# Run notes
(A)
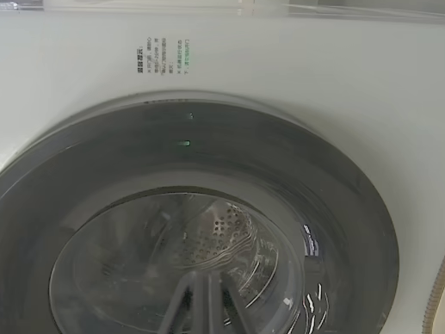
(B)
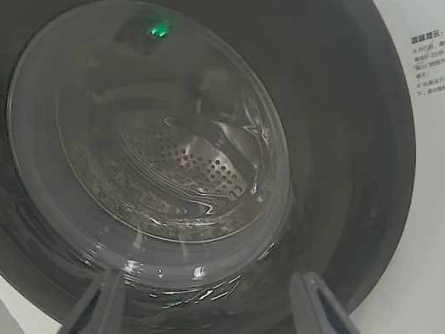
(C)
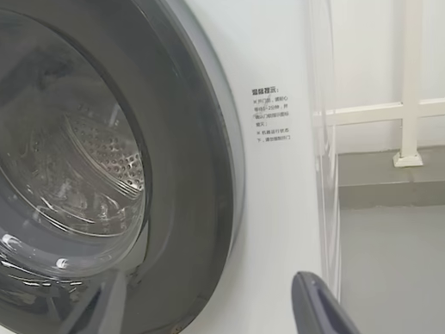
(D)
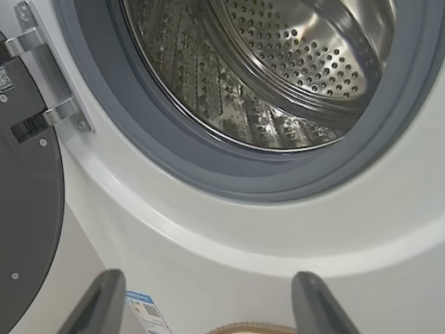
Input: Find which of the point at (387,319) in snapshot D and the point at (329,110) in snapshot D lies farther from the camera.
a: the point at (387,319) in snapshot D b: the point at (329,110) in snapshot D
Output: b
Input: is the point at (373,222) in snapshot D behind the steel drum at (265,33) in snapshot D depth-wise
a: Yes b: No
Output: b
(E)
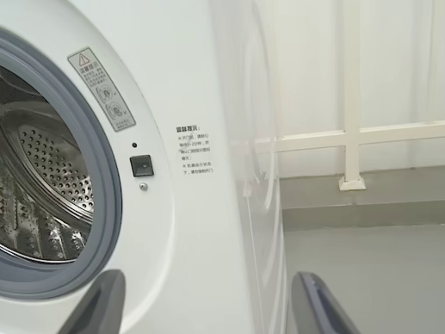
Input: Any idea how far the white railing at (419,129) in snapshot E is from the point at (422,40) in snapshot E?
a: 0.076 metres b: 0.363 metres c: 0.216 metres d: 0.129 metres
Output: c
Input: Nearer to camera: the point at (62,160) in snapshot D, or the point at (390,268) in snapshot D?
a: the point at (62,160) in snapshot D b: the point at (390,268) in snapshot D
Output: b
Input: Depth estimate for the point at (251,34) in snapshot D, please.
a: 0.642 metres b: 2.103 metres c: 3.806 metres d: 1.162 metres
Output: a
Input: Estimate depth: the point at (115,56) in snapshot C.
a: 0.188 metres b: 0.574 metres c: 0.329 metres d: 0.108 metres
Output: c
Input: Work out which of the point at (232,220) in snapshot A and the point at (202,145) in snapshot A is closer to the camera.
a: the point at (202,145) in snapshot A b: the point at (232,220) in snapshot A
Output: a
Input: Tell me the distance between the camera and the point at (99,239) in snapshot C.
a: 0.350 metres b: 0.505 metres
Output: b
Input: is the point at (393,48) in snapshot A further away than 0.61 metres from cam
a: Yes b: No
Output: b
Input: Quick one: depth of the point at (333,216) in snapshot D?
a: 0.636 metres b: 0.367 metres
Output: b
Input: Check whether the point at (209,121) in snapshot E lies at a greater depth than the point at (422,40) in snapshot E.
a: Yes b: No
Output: b
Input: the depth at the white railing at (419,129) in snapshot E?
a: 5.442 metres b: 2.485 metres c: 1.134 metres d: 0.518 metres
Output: c
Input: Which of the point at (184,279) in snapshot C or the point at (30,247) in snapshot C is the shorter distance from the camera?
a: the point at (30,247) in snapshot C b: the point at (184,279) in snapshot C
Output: b
